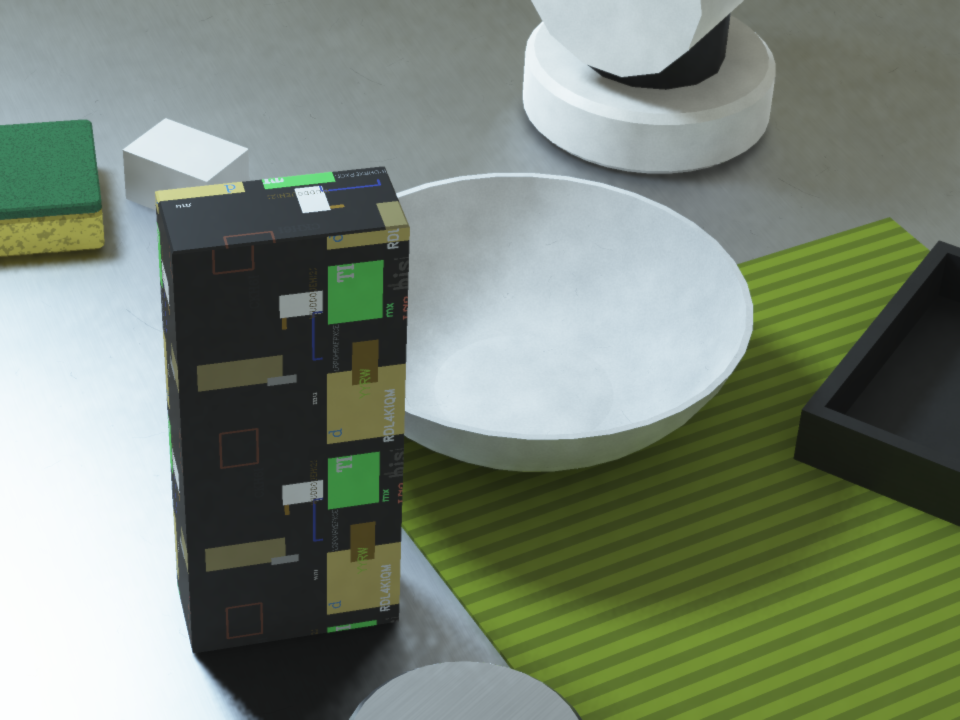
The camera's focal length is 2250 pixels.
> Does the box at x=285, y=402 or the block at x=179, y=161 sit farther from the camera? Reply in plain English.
As for the box at x=285, y=402 and the block at x=179, y=161, the farther away is the block.
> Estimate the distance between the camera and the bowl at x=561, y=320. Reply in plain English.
The distance from the camera to the bowl at x=561, y=320 is 101.0 centimeters.
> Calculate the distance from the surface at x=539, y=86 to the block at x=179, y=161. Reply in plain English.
The block at x=179, y=161 lies at a distance from the surface at x=539, y=86 of about 18.9 centimeters.
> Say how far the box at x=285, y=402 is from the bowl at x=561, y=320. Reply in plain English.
The 3D distance between the box at x=285, y=402 and the bowl at x=561, y=320 comes to 25.0 centimeters.
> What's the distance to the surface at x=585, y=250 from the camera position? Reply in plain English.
The depth of the surface at x=585, y=250 is 101.5 centimeters.
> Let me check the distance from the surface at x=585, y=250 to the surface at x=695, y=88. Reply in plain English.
The estimated distance from the surface at x=695, y=88 to the surface at x=585, y=250 is 14.9 centimeters.
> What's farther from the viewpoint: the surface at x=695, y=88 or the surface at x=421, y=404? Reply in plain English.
Of the surface at x=695, y=88 and the surface at x=421, y=404, the one farther from the camera is the surface at x=695, y=88.
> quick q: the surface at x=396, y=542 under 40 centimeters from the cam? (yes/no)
No
